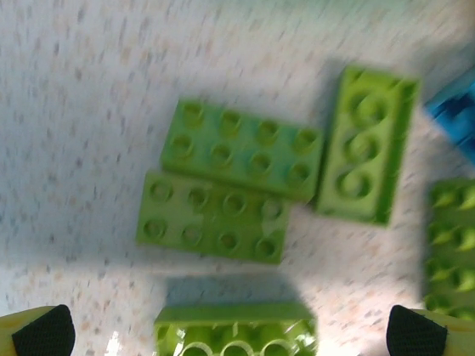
Prompt: Which way, right or left in the image, would the lime green lego at pixel (x=236, y=350) be shoved if the lime green brick at pixel (x=376, y=99) were pushed straight into it?
Response: left

Prompt: Which way, left or right in the camera view, would the lime green brick at pixel (x=376, y=99) need to slide to close the horizontal gap with the blue brick at pixel (x=465, y=108)?
Response: right

Prompt: Viewed from the camera, which direction does the blue brick at pixel (x=465, y=108) move if it trades places with the lime green lego at pixel (x=236, y=350): left or right?
Response: left

Prompt: If this photo were turned upside down, which would then appear higher in it: the blue brick at pixel (x=465, y=108) or the lime green lego at pixel (x=236, y=350)?
Response: the lime green lego

Prompt: Suppose the square green brick at pixel (x=460, y=267) gets bumped leftward in the photo. Does that move it toward the centre?
Response: yes

